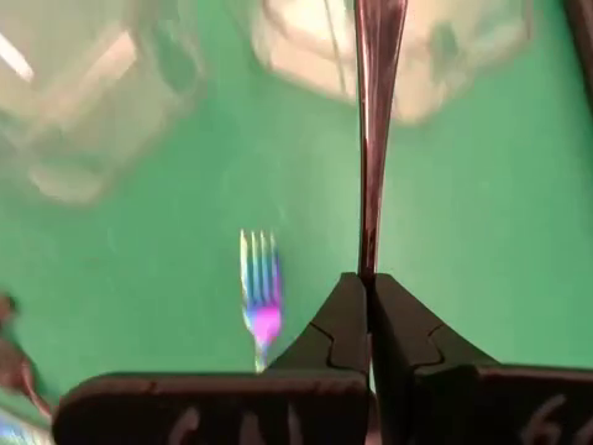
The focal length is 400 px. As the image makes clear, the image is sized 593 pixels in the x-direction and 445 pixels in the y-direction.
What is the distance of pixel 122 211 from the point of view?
0.941ft

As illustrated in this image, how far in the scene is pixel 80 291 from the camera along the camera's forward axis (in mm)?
279

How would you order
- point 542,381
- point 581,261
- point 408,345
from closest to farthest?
point 542,381
point 408,345
point 581,261

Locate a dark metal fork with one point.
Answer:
(372, 124)

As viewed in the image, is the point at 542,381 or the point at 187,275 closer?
the point at 542,381

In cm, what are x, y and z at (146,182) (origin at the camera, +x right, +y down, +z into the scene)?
(-10.6, -2.8, 29.0)

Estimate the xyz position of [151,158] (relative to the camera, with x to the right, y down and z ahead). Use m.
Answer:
(-0.104, -0.046, 0.292)

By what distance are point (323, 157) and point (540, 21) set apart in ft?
0.648

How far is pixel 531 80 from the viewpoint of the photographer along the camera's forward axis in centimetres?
28.8

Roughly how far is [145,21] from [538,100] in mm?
299

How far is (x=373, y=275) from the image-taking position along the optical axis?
0.333ft

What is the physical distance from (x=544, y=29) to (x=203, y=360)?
1.140ft

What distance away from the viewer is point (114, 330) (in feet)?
0.903

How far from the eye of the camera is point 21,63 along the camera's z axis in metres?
0.298

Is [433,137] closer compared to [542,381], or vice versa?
[542,381]

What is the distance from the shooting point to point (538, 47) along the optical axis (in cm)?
29.1

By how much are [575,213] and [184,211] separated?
0.279 meters

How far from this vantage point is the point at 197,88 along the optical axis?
29.8 cm
